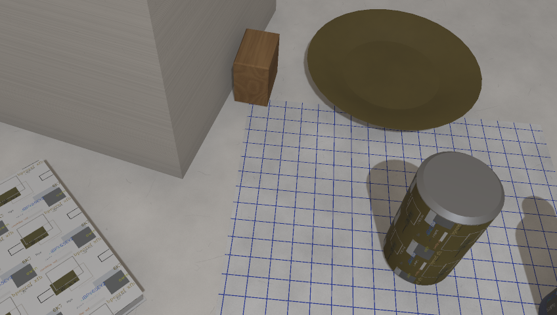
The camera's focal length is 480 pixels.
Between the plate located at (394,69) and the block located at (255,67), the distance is 19cm.
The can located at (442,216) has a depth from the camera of 35cm.
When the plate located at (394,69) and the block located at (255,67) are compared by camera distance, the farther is the plate.
